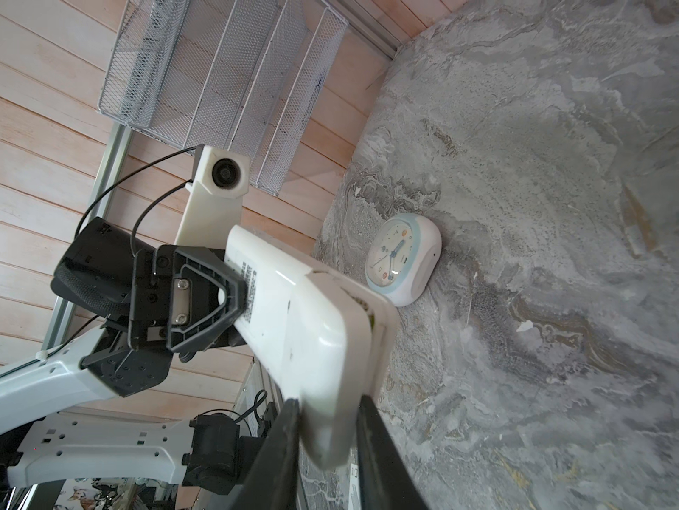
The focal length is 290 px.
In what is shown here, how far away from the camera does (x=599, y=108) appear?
234 millimetres

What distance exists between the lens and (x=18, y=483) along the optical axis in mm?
319

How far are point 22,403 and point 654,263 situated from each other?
1.778ft

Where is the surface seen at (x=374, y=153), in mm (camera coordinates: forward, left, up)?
(552, -65, 184)

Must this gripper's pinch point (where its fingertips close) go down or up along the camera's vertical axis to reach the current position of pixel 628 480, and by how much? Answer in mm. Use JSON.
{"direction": "down", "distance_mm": 64}

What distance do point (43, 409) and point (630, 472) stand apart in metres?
0.487

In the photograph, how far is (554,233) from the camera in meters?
0.233

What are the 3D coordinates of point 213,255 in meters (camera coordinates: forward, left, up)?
(0.184, 0.084, 0.000)

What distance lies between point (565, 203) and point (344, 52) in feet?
1.951

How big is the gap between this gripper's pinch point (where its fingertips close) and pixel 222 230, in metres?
0.171

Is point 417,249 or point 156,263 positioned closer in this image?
point 156,263

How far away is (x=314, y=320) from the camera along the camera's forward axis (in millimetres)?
88

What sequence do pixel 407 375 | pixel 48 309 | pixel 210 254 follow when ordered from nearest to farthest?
pixel 210 254 → pixel 407 375 → pixel 48 309

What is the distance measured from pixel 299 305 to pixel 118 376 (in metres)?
0.279

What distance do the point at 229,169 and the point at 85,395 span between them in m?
0.270

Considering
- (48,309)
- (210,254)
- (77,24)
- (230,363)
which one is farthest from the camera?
(230,363)

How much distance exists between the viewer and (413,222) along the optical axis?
0.327m

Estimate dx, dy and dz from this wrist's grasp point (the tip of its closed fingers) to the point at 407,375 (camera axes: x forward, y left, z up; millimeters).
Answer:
(215, -77, -72)

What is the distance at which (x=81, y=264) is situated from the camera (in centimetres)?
21.3

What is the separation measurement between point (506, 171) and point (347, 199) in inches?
13.37

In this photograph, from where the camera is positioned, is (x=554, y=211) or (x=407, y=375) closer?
(x=554, y=211)

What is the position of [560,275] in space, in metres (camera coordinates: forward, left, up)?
(0.220, -0.164, -0.014)

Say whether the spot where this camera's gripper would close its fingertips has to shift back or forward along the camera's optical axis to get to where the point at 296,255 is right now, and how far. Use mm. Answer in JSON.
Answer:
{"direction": "forward", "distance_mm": 38}

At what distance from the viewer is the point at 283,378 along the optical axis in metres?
0.110

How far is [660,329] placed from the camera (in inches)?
6.72

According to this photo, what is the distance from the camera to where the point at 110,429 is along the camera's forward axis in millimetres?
381

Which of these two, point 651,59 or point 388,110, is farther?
point 388,110
